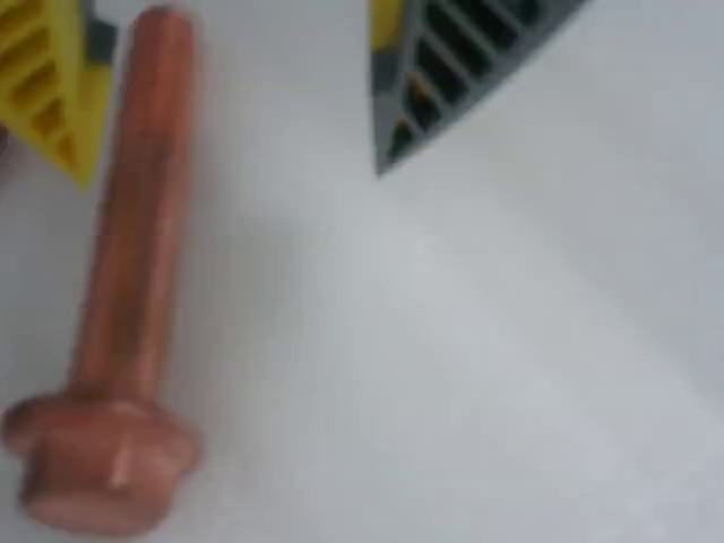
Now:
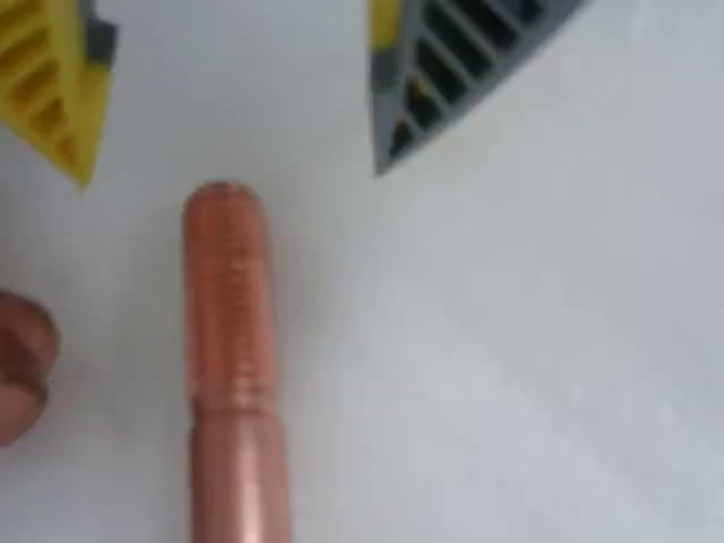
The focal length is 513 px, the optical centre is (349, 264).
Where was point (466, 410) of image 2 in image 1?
[481, 488]
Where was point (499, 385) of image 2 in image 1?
[513, 471]
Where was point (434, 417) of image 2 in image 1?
[452, 491]
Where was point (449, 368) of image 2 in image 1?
[473, 451]
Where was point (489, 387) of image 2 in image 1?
[504, 472]
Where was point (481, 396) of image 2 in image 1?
[496, 478]
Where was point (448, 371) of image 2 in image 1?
[471, 454]
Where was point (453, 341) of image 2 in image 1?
[480, 429]
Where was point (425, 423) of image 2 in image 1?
[443, 494]
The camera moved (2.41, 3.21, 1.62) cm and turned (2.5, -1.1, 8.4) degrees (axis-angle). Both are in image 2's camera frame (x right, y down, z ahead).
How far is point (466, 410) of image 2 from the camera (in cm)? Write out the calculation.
In image 1: (481, 488)
Lens distortion: small
With the camera's turn undone = (481, 488) rotated by (-2.5, 1.1, -8.4) degrees = (528, 493)
Shift in y = 493 - 410 = 83 px
Pixels from centre = 493 - 264 = 229 px
Depth = (focal length · move down - pixels from centre · move ahead) / shift = (513 · 3.21 - 229 · 1.62) / 83 = (1646.73 - 370.98) / 83 = 1275.75 / 83 = 15.4 cm
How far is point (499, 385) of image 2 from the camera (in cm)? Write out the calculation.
In image 1: (513, 471)
Lens distortion: small
With the camera's turn undone = (513, 471) rotated by (-2.5, 1.1, -8.4) degrees = (558, 471)
Shift in y = 471 - 385 = 86 px
Pixels from centre = 471 - 264 = 207 px
Depth = (focal length · move down - pixels from centre · move ahead) / shift = (513 · 3.21 - 207 · 1.62) / 86 = (1646.73 - 335.34) / 86 = 1311.39 / 86 = 15.2 cm
